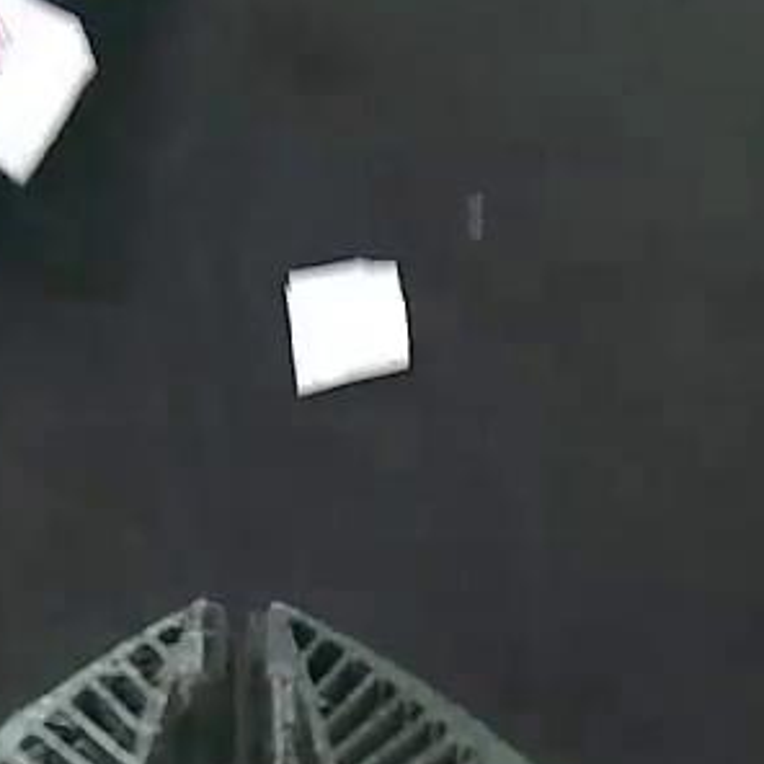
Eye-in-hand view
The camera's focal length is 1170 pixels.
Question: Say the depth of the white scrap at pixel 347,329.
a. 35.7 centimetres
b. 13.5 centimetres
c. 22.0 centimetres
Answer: c

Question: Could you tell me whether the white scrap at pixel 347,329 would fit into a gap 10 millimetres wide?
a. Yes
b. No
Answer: b

